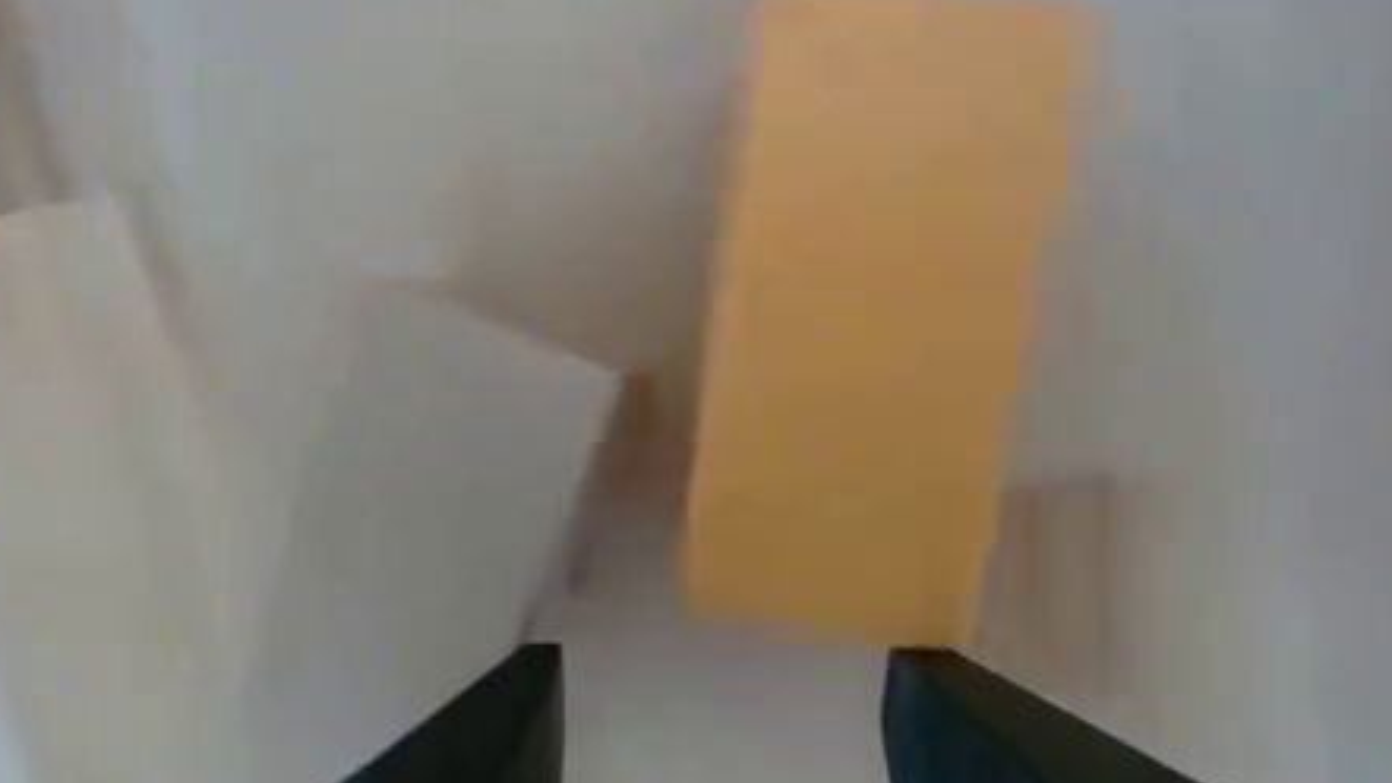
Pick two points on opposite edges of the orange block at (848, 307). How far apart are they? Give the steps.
Real size ≈ 3.0 cm
Edge pixels: (712, 287), (1031, 336)
Apparent size = √((1031 - 712)² + (336 - 287)²) = 323 px
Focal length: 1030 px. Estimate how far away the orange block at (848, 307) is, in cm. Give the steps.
Depth = focal length · real size / apparent size = 1030 · 3.0 / 323 = 9.6 cm
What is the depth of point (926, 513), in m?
0.100
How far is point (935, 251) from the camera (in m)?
0.095
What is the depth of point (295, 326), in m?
0.133
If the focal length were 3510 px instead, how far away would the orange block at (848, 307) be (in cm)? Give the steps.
Depth = focal length · real size / apparent size = 3510 · 3.0 / 323 = 32.6 cm
